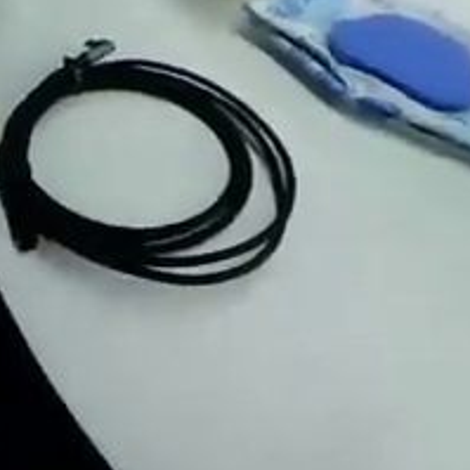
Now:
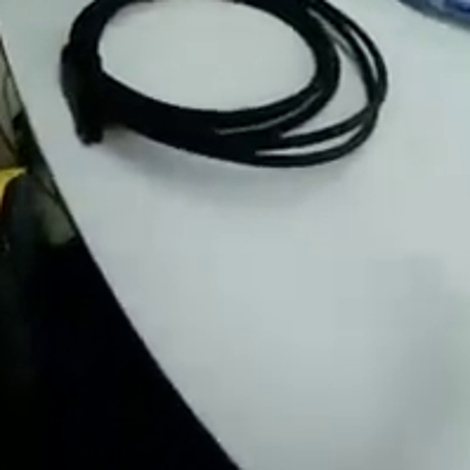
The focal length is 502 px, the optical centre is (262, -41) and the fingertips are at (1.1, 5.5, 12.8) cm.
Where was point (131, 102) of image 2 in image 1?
[59, 216]
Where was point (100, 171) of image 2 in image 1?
[35, 277]
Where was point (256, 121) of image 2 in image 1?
[172, 235]
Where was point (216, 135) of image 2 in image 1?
[136, 251]
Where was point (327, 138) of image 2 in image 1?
[235, 254]
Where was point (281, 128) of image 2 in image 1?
[195, 241]
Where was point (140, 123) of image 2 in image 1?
[68, 238]
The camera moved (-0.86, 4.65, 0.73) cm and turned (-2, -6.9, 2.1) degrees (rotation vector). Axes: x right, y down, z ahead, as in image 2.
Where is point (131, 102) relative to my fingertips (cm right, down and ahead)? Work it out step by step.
In image 1: (59, 216)
Lens distortion: too large to triangulate
Depth ≈ 17.0 cm
Right of the camera ≈ -4.7 cm
Down from the camera ≈ 5.1 cm
From the fingertips = (right, down, depth) − fingertips = (-4.7, 5.1, 17.0) − (1.1, 5.5, 12.8) = (-5.8, -0.4, 4.2) cm
Between the fingers? no
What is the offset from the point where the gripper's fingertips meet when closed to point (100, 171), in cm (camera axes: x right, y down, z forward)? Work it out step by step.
In image 1: (35, 277)
Lens distortion: too large to triangulate
Depth ≈ 15.5 cm
Right of the camera ≈ -5.6 cm
Down from the camera ≈ 7.3 cm
From the fingertips = (right, down, depth) − fingertips = (-5.6, 7.3, 15.5) − (1.1, 5.5, 12.8) = (-6.7, 1.8, 2.7) cm
Between the fingers? no
